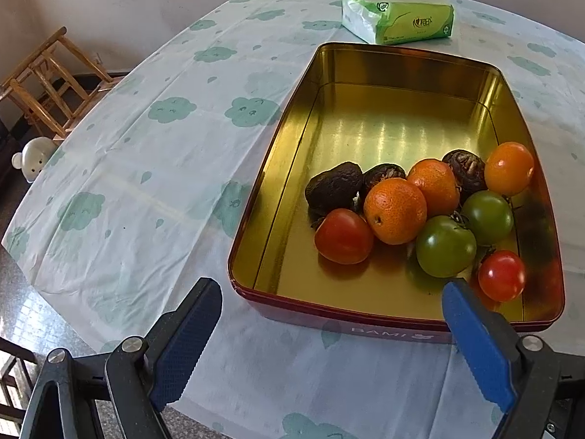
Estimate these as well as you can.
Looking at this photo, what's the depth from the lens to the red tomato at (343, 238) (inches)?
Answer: 7
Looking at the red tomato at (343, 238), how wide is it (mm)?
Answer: 33
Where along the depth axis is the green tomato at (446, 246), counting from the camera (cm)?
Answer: 16
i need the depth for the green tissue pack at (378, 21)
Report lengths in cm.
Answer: 32
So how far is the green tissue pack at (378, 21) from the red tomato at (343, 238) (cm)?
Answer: 28
